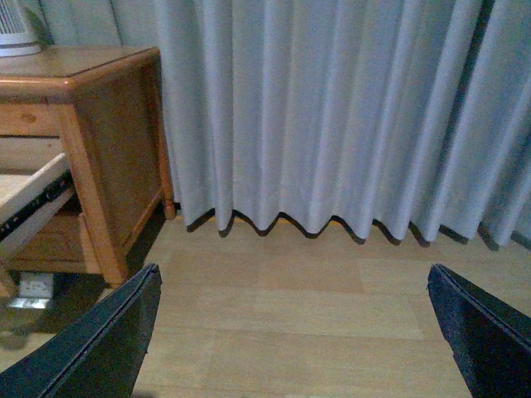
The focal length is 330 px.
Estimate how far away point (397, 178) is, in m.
0.866
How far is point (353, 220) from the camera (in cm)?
92.6
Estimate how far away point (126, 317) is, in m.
0.079
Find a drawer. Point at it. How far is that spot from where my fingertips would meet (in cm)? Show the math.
Where the fingertips would meet: at (291, 277), depth ≈ 10.0 cm
Drawer: at (22, 118), depth ≈ 49.0 cm
Ahead = object depth - fingertip depth = 49.0 - 10.0 = 39.0 cm
Right of the fingertips ≈ -37.2 cm
Down from the fingertips ≈ -15.0 cm
Straight-line distance = √(ahead² + right² + down²) = √(39.0² + (-37.2)² + (-15.0)²) = 55.9 cm
